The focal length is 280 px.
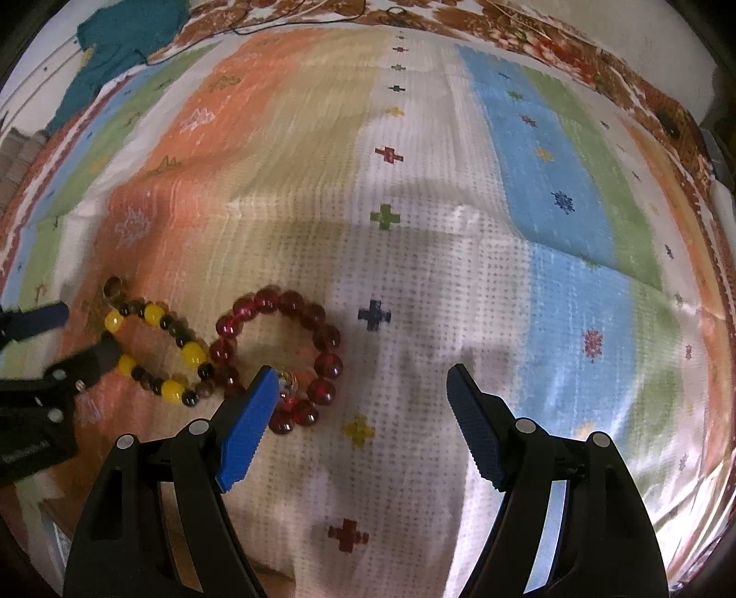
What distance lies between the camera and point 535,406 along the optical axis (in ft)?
0.410

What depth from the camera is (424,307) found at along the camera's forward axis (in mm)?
140

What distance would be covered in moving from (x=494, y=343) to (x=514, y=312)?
0.022 metres

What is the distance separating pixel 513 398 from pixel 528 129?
24.6 cm

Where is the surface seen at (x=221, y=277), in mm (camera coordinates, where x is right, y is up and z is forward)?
(-82, 13, 145)

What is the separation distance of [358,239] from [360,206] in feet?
0.070

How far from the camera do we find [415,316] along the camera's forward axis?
0.457 feet

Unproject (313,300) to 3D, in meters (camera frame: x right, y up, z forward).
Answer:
(-0.027, 0.000, 0.142)

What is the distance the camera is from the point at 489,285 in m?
0.143

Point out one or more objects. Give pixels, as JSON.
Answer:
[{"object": "red bracelet", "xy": [280, 354]}, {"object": "yellow bracelet", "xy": [158, 352]}]

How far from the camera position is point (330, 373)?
127 mm

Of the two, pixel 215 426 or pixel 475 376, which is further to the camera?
pixel 475 376

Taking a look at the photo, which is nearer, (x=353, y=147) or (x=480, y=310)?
(x=480, y=310)

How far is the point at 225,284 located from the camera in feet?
0.473

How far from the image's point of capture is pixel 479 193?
0.168 m

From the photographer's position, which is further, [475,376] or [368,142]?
[368,142]

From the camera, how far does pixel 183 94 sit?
0.704 feet

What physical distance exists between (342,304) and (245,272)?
5.8 cm
